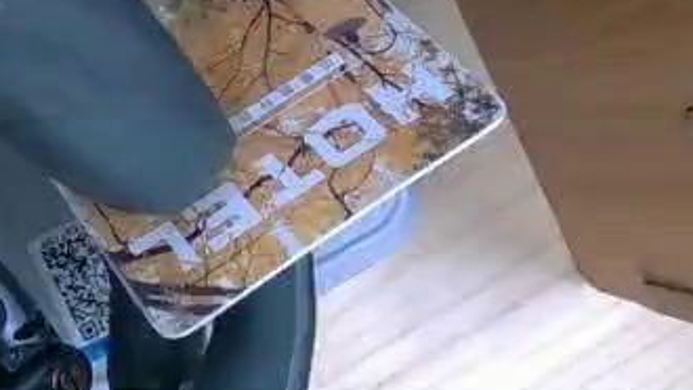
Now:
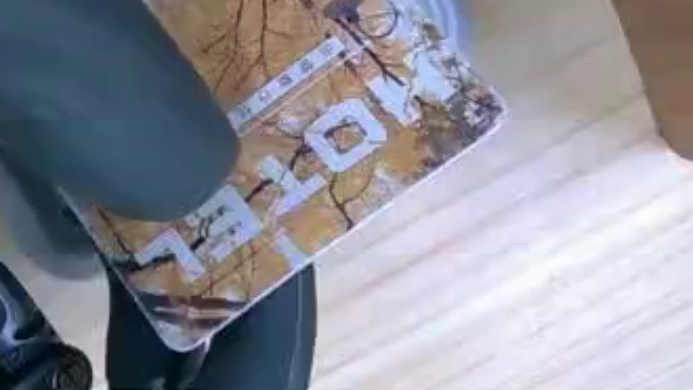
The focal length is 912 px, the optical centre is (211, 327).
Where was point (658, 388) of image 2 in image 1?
out of view
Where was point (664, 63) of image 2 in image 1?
[578, 215]
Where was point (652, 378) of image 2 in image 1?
out of view
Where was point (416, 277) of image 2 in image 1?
out of view
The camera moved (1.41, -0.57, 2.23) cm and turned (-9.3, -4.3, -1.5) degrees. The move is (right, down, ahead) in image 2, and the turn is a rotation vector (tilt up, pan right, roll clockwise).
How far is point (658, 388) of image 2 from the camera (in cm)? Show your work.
Match in image 1: out of view, so can't triangulate
Depth ≈ 21.5 cm
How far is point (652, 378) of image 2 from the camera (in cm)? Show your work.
Match in image 1: out of view, so can't triangulate
Depth ≈ 21.4 cm
